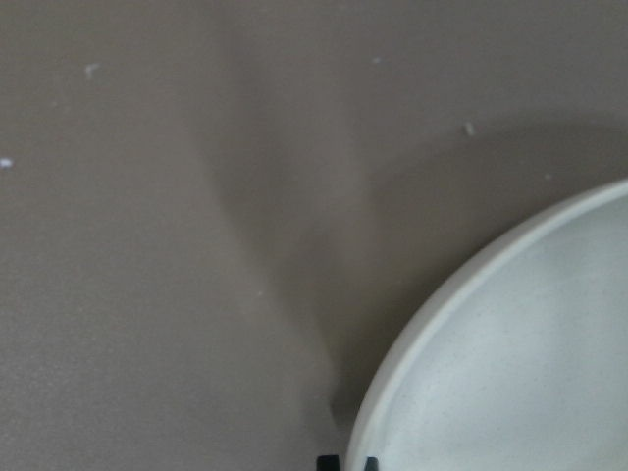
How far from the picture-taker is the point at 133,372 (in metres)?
0.135

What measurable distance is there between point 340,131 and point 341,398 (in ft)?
0.303

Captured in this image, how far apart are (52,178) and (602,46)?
15.0 cm

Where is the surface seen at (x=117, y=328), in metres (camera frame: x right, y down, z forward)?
(-0.055, 0.025, 0.128)

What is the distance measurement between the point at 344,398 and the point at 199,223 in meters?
0.082

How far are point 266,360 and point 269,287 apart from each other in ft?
0.087

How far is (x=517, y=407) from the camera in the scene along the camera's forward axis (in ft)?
0.556

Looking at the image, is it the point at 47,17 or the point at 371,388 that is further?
the point at 371,388

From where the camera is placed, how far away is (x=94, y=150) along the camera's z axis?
0.354ft

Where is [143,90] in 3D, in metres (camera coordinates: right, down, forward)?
(-0.039, -0.034, 0.105)

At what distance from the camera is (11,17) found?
9.4cm

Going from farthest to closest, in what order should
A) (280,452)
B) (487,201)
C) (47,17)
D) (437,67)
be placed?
(280,452) > (487,201) > (437,67) > (47,17)

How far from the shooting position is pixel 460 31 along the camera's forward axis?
11.7 centimetres

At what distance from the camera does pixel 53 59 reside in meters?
0.099

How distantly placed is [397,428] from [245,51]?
5.11 inches

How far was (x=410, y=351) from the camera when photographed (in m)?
0.146

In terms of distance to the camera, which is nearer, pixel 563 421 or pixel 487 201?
pixel 487 201

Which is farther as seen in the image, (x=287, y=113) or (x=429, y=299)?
(x=429, y=299)

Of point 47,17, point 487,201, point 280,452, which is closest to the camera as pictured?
point 47,17

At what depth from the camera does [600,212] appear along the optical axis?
147 mm

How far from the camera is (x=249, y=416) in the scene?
0.500 feet

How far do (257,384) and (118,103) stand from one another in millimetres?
93

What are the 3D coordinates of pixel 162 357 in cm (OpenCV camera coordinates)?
(-4.5, 3.5, 13.5)
